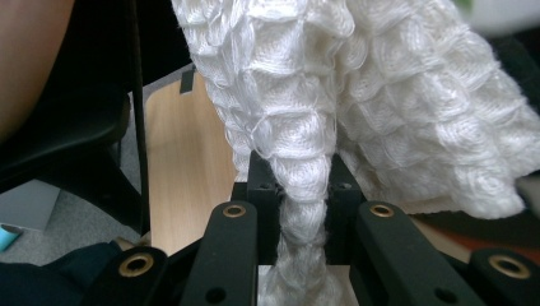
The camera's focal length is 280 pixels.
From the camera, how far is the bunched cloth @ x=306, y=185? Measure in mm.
77 millimeters.
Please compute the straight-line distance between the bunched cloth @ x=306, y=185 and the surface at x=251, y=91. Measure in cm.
3.0 centimeters.
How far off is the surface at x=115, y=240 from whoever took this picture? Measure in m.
0.361 meters.
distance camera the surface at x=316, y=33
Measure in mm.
69 millimeters.
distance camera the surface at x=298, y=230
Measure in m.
0.079 meters.
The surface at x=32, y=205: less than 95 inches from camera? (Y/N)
Y.
